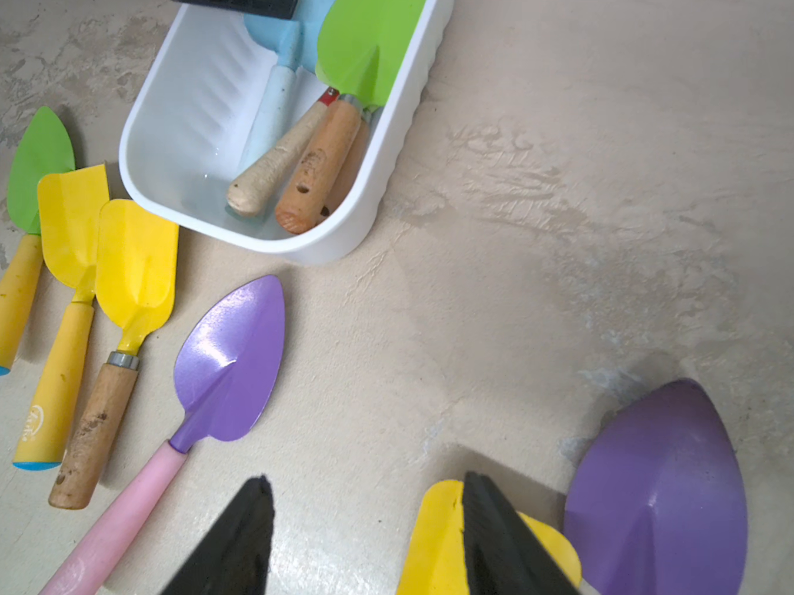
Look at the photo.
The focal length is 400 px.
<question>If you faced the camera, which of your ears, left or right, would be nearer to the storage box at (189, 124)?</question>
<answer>right</answer>
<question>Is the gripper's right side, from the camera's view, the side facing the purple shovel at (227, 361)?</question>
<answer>no</answer>
